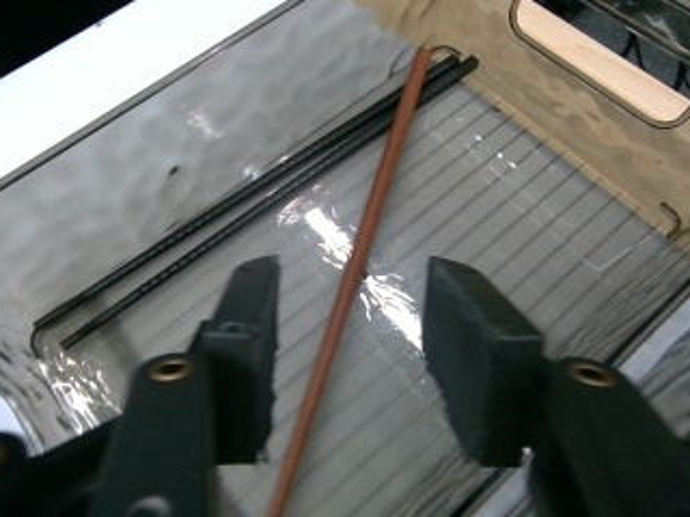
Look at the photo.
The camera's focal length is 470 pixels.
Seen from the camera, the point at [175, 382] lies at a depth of 6 centimeters.
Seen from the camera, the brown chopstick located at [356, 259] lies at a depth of 20 centimeters.
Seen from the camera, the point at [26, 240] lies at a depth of 16 centimeters.
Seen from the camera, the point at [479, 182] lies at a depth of 22 centimeters.
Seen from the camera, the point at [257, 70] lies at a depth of 18 centimeters.
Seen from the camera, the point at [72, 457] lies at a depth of 6 centimeters.
